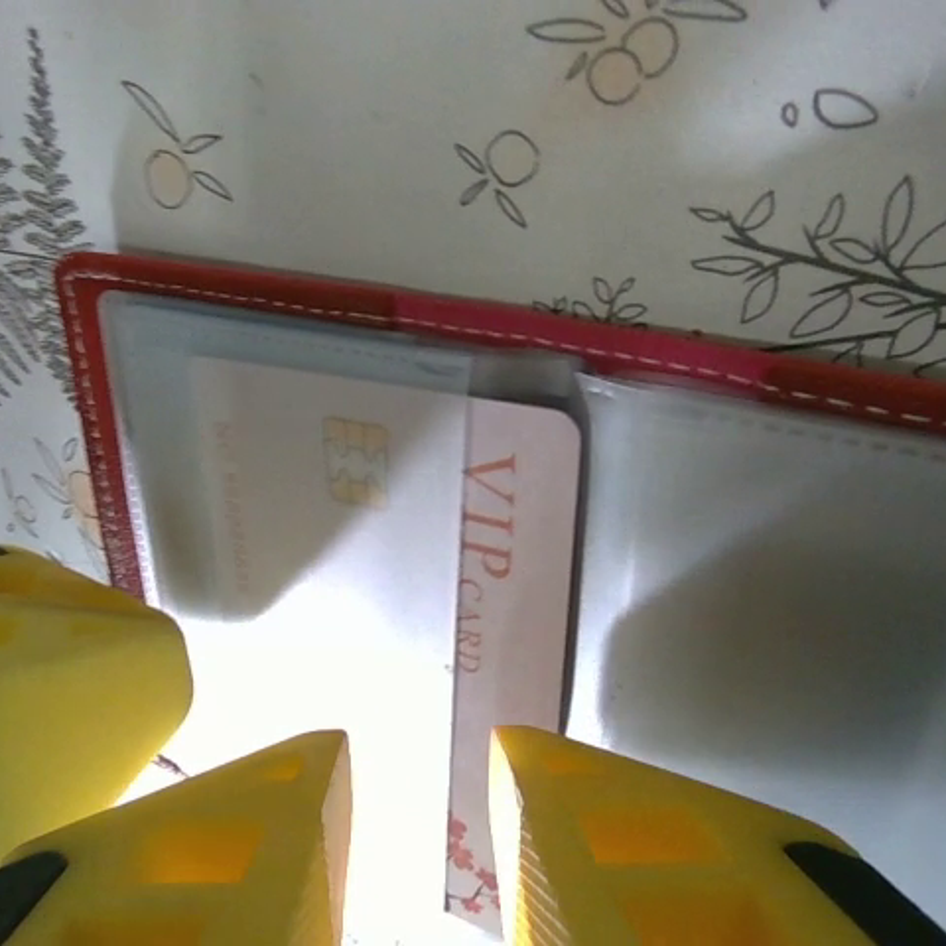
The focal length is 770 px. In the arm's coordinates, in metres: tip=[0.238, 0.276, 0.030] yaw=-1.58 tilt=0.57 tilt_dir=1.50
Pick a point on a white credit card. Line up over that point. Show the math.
White credit card: at (515, 574)
Spot straight below the gripper: (475, 701)
Error right in the picture ~ 0.005 m
Error up in the picture ~ 0.021 m
Picture right, in the arm's axes = (cos(yaw), sin(yaw)) = (cos(-1.58), sin(-1.58)) = (-0.009, -1.000)
Picture up, in the arm's axes = (-sin(yaw), cos(yaw)) = (1.000, -0.009)
Move = error right * picture right + error up * picture up = 0.005 * (-0.009, -1.000) + 0.021 * (1.000, -0.009) = (0.021, -0.005) m
Goal = tip + move = (0.238, 0.276) + (0.021, -0.005) = (0.259, 0.271) m
Length of the move = sqrt(0.021**2 + (-0.005)**2) = 0.022 m
Lined up already (within 0.02 m)? 0.022 >= 0.02, so no
